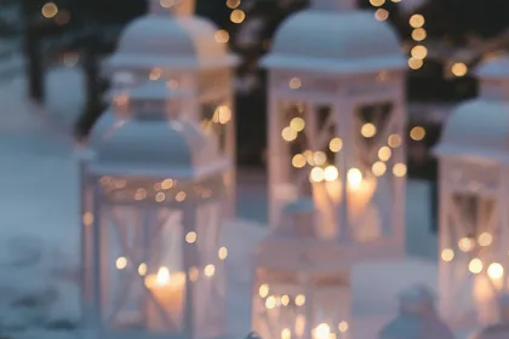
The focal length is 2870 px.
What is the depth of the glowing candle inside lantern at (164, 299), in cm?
1643.8
